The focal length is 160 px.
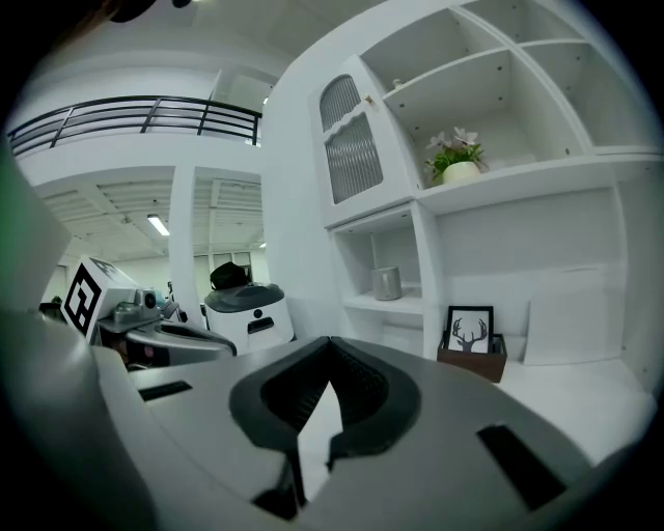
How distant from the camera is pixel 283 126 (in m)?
1.216

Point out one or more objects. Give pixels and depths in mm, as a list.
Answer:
- cup (387,283): 419 mm

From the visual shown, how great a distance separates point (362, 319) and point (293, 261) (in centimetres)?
80.4

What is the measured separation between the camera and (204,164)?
4.103 feet

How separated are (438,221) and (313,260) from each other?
28.81 inches

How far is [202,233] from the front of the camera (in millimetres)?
3392

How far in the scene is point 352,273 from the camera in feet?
1.806

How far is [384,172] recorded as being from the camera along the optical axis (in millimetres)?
337

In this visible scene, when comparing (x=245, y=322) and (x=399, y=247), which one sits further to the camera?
(x=245, y=322)

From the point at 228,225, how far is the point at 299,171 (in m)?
3.293

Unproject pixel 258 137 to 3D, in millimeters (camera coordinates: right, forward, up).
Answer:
(-1143, 1879, 1940)

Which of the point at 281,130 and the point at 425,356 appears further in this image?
the point at 281,130

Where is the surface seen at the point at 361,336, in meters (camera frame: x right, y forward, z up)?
(0.106, 0.555, -0.275)

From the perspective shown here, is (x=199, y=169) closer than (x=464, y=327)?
No

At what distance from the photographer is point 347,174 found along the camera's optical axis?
42.5 centimetres

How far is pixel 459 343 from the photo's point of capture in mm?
380

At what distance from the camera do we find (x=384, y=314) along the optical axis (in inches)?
25.80

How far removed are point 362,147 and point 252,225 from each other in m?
4.069
